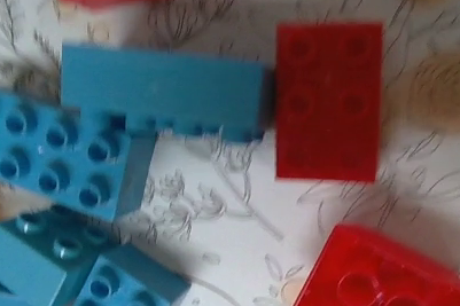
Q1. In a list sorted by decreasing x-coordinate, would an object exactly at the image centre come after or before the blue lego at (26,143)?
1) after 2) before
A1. 2

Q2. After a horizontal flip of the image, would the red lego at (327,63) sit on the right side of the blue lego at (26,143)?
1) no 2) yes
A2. 1

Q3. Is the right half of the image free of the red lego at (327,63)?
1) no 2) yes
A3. 1

